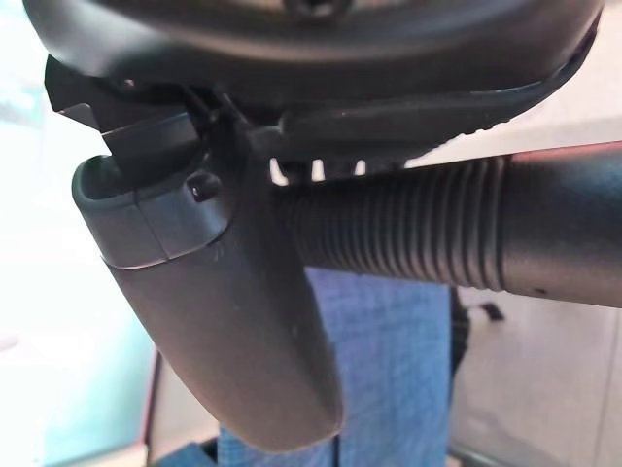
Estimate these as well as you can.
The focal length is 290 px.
- what is the distance from camera to the point at column 331, row 208 minus the distance to the point at column 141, row 190
In millimetres, please.
- 32 millimeters
- Calculate the distance from the point at column 141, row 190 to the point at column 174, row 182. In millimetres, please.
- 7 millimeters
- Could you tell me how far apart the point at column 319, row 89 and the point at column 331, row 208 really are (millimetres)?
- 44 millimeters
- How far is the point at column 476, row 213 from the point at column 248, row 313 (millimetres)?
- 60 millimeters
- Guess how far the point at column 319, row 89 is from the lens. In millimetres, please.
- 52 millimeters
- Camera-to-point at column 174, row 182 range (millimetres)?
- 60 millimeters
- Give the depth of the point at column 476, row 213 relative to the camera. In millimetres, please.
- 70 millimeters
- Find the depth of the point at column 238, row 222. In millimetres, please.
- 66 millimeters
